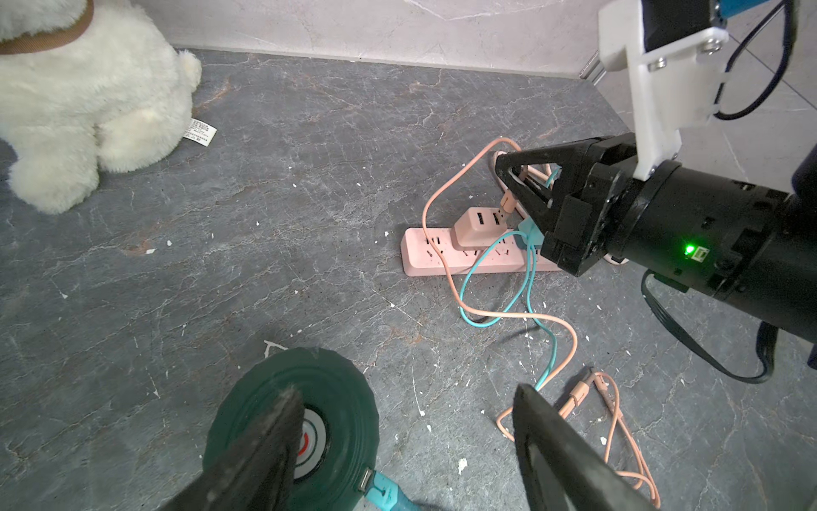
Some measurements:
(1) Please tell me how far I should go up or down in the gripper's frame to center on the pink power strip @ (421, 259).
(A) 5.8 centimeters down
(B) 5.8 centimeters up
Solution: A
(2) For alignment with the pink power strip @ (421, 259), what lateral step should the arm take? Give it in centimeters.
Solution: 1.5 centimeters to the right
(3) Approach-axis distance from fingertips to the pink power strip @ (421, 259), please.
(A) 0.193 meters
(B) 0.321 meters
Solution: A
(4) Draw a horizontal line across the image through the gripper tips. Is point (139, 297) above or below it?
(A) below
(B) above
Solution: B
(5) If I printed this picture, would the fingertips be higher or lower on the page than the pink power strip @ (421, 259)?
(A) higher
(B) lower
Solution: B
